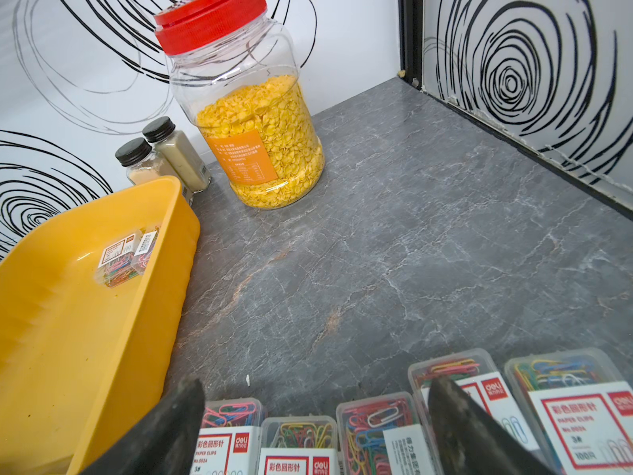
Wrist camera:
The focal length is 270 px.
> How much more depth does the spot at [421, 241] have than the spot at [624, 424]?
about 5.0 inches
> How far does the spot at [280, 358] lie from the point of view of this shot?
about 9.0 inches
> how far behind the spot at [11, 411], depth-wise, is the spot at [62, 173]?
about 8.3 inches
> Find the distance between the spot at [274, 147] and the camera.
about 11.5 inches
> Report the depth value at the spot at [544, 258].
about 8.5 inches
> what is distance between the spot at [11, 411] and the spot at [280, 358]
about 11.4 inches
